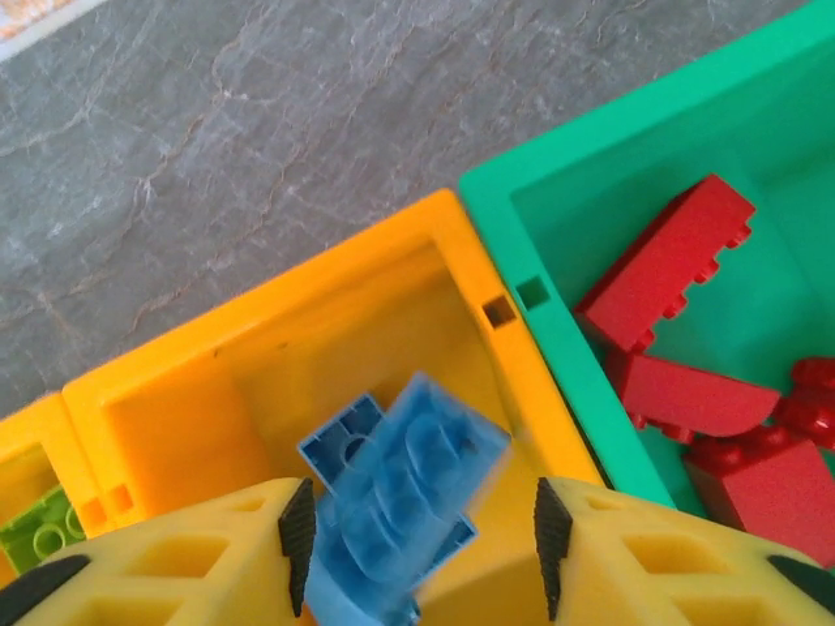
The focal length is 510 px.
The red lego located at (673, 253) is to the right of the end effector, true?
yes

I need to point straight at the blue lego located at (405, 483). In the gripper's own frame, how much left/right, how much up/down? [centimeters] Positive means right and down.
-0.6, 3.9

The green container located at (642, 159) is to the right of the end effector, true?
yes

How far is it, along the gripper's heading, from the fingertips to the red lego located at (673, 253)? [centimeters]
9.0

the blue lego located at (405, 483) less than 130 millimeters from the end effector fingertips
yes

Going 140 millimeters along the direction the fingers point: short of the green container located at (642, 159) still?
no

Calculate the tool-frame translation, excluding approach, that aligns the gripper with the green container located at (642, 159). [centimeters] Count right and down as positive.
6.8, -4.5

